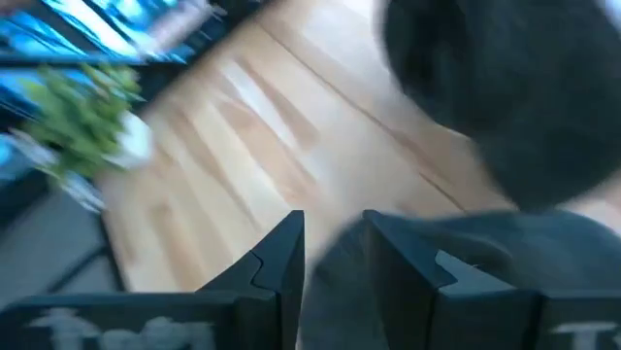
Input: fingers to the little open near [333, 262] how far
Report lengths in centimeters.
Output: 18 centimeters
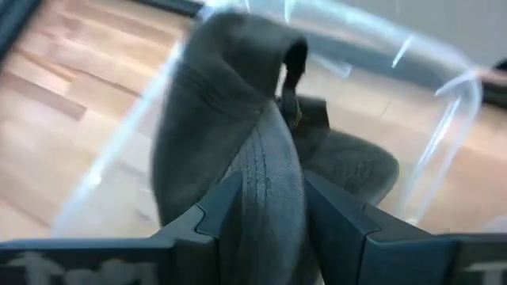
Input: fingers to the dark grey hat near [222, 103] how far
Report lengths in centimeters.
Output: 6 centimeters
